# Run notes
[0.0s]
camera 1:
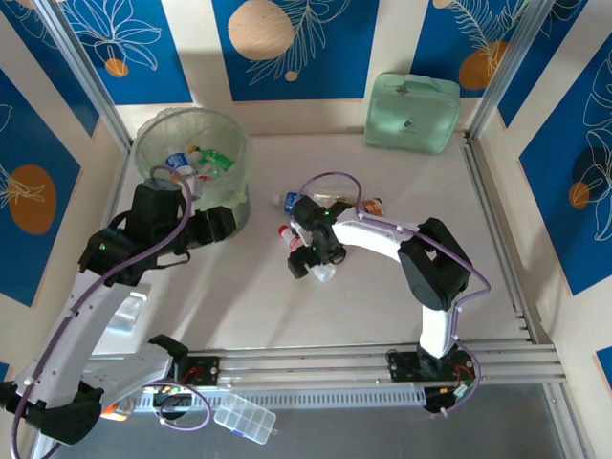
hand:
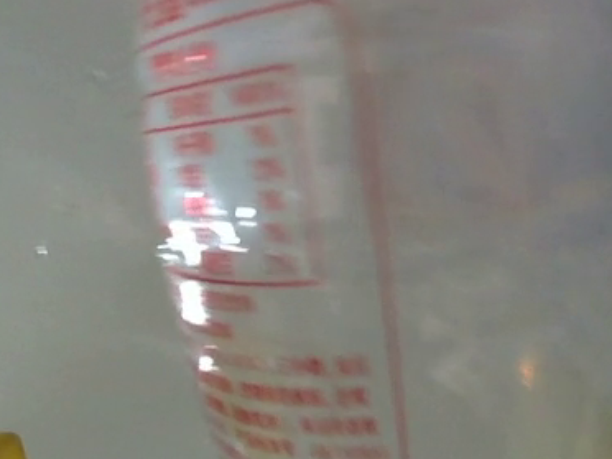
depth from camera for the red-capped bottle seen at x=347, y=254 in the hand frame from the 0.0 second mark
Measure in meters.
0.104 meters
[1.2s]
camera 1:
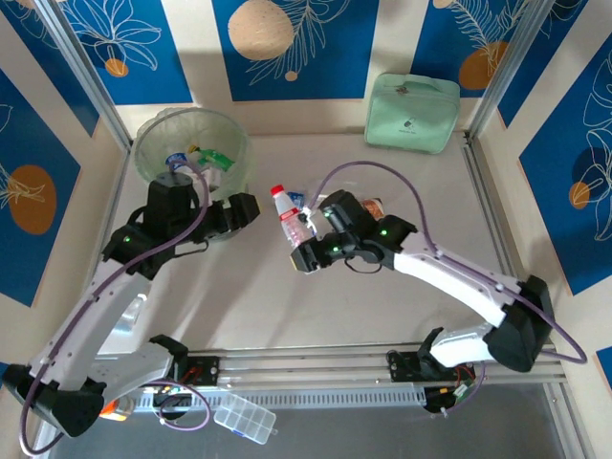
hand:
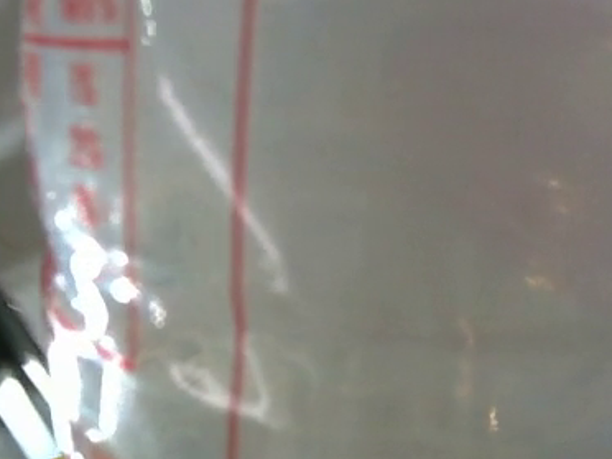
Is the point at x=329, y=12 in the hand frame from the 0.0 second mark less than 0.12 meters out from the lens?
yes
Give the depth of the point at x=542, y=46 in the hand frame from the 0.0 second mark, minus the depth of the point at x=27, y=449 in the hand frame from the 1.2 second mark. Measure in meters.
-0.257 meters
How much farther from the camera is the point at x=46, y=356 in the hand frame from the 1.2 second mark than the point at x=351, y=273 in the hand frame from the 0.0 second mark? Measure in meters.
0.247 meters
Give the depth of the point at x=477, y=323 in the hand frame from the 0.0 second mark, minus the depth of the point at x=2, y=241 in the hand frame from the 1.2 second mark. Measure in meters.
-0.276 meters
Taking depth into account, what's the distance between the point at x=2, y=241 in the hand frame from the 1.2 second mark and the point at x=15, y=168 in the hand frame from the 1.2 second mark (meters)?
0.044 meters
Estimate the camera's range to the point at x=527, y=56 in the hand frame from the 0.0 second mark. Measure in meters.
0.095 meters
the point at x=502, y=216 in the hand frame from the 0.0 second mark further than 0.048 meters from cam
yes
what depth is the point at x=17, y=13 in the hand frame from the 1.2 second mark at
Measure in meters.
0.408 meters
